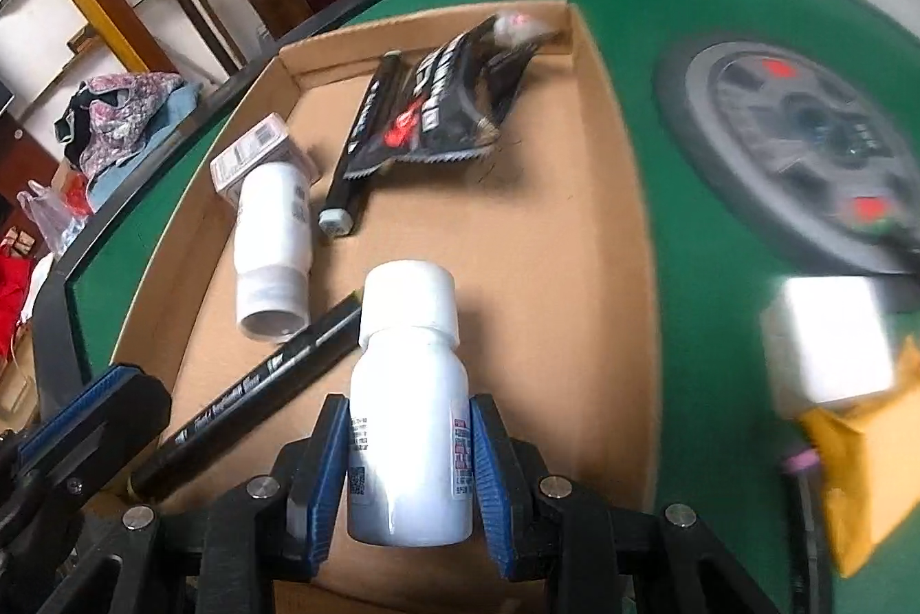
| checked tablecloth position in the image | No checked tablecloth visible. |
| small white bottle pixel | <408, 399> |
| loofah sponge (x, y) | Loofah sponge not visible. |
